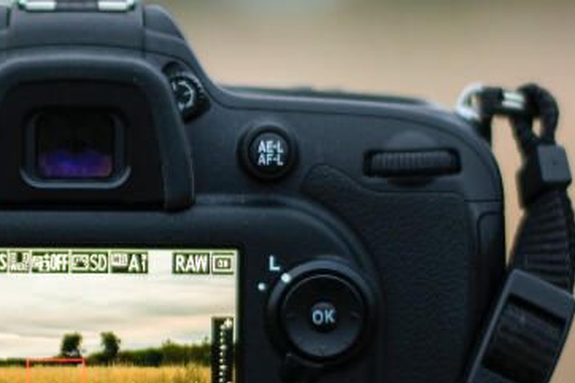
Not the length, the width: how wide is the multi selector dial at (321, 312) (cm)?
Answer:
1.9 cm
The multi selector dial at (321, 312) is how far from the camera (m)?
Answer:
0.287 m
